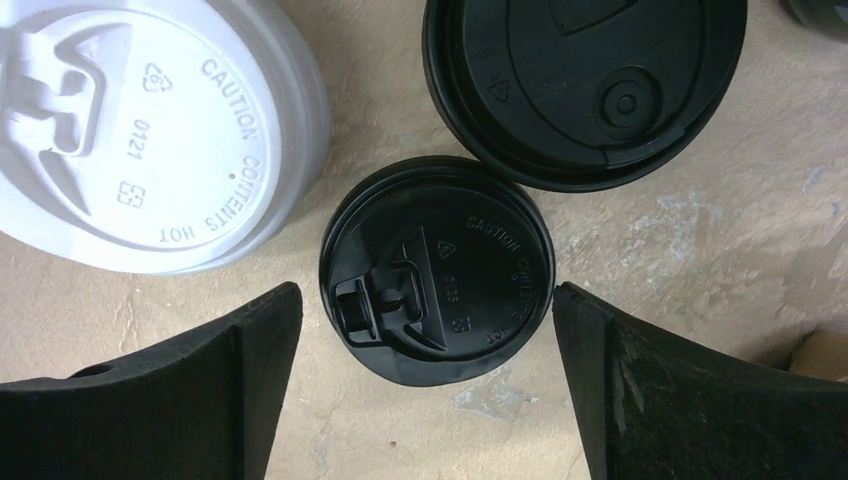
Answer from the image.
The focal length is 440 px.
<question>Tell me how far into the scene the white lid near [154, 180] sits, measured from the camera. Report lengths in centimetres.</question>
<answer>It's about 11.1 centimetres away.</answer>
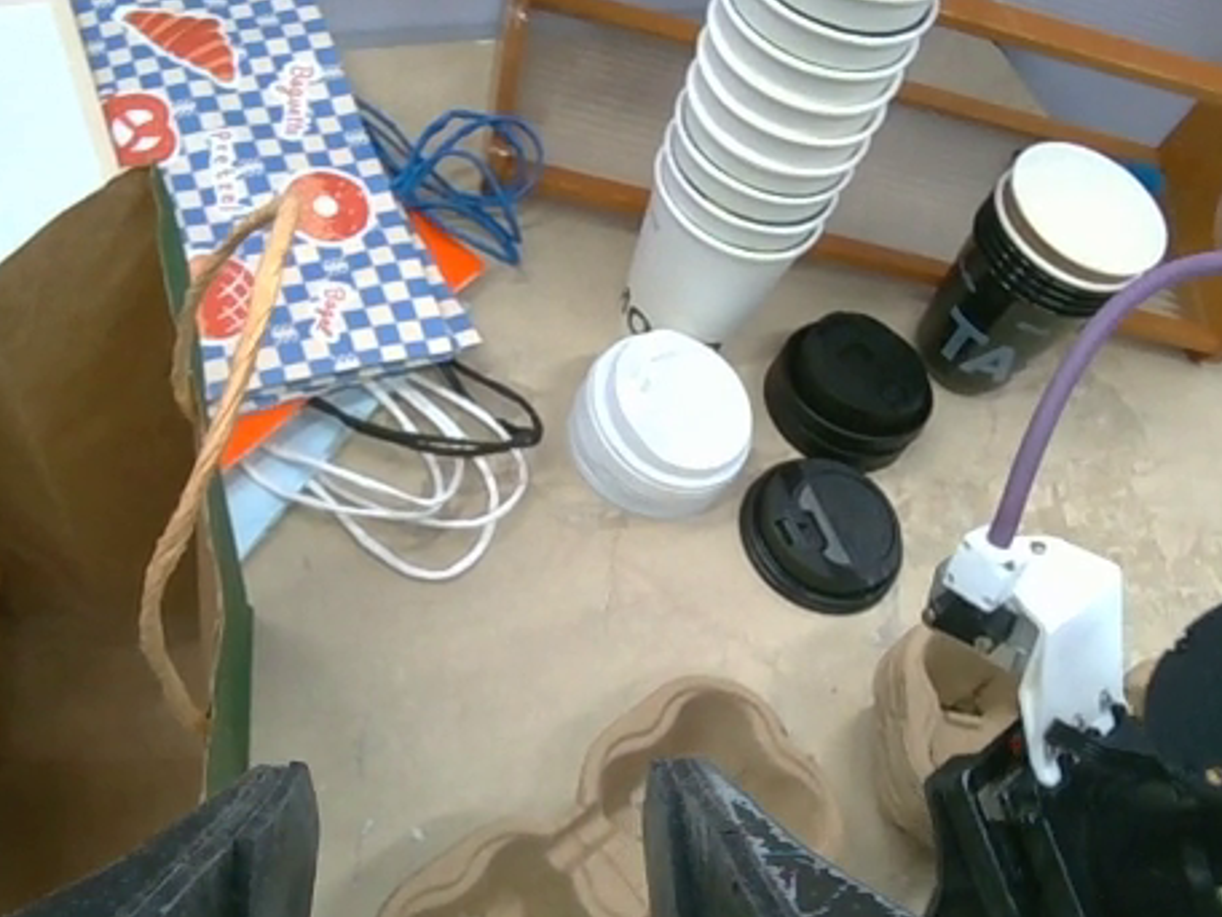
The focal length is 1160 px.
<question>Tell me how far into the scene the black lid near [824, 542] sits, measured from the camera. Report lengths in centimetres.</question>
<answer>It's about 59.3 centimetres away.</answer>
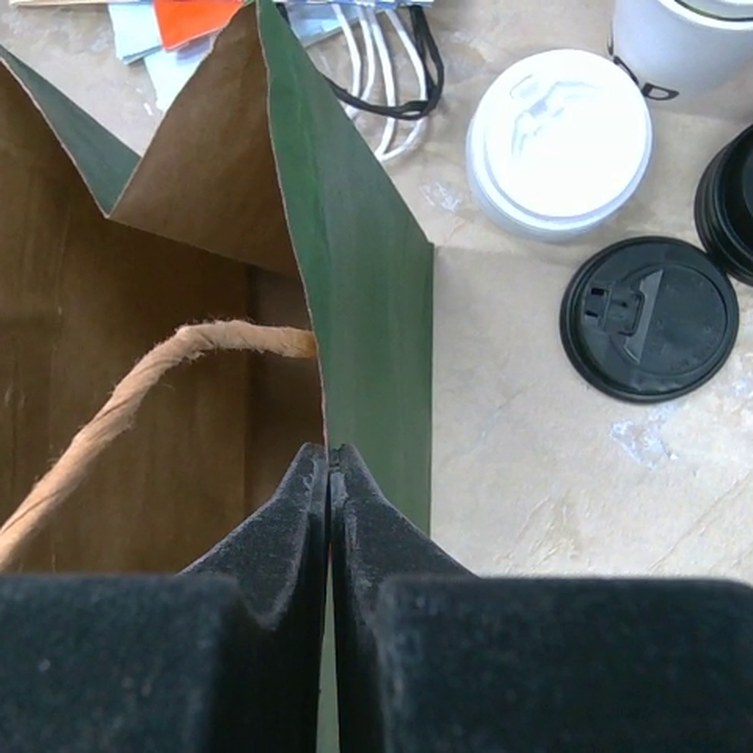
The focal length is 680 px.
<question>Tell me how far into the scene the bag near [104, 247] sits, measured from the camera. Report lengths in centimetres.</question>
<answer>It's about 19.9 centimetres away.</answer>
